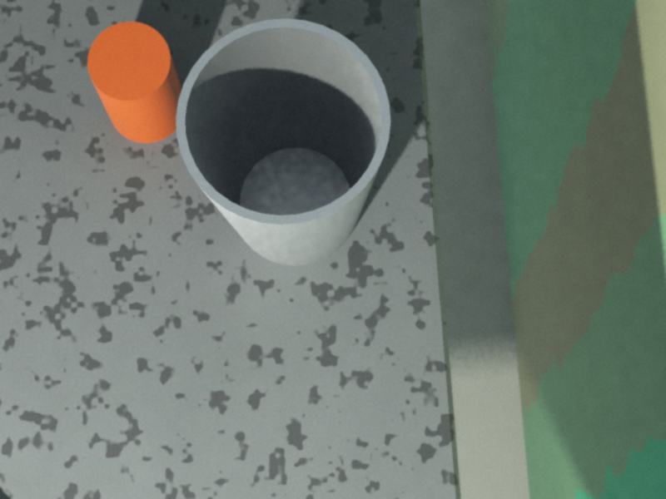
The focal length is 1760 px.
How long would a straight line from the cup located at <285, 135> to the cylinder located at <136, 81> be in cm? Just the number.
6.5
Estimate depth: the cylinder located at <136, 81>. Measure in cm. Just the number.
63.6
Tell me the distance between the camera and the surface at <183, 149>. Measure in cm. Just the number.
57.1
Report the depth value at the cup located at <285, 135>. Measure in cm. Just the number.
66.9
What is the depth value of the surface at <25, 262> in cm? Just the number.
67.8
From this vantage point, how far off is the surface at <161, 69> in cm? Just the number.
63.7
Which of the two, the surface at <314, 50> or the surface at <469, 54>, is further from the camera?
surface at <469, 54>
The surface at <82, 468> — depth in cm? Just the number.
66.0
